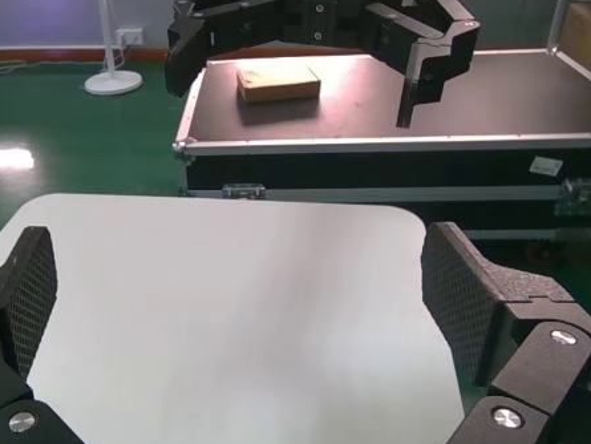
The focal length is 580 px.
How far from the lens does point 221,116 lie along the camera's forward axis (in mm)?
1741

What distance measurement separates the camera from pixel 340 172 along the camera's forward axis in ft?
5.512

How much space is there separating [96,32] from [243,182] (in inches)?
98.85

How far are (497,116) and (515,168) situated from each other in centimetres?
18.2

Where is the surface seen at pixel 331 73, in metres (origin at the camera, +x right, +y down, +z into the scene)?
(0.117, -0.520, 2.065)

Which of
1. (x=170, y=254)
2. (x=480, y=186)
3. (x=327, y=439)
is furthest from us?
(x=480, y=186)

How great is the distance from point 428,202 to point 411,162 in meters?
0.146

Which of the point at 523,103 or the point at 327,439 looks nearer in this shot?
the point at 327,439

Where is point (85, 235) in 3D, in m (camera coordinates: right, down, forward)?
(-0.288, 0.019, 0.760)

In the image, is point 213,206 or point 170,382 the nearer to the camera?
point 170,382

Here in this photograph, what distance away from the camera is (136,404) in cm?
55.3

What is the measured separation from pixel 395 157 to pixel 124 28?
8.233 feet

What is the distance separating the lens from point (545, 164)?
1.700 m

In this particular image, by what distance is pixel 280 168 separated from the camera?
1660 mm

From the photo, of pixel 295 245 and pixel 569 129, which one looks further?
pixel 569 129

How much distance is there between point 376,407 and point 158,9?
3354 millimetres

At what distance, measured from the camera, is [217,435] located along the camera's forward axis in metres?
0.536

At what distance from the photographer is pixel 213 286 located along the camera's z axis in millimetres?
696

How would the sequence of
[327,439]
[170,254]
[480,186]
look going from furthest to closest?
[480,186] > [170,254] > [327,439]

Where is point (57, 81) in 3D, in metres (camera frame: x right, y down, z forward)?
(-1.510, -0.895, 3.475)

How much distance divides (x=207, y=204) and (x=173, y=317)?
0.233 m

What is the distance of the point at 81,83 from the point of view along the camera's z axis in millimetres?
3490

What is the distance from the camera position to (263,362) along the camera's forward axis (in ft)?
2.003
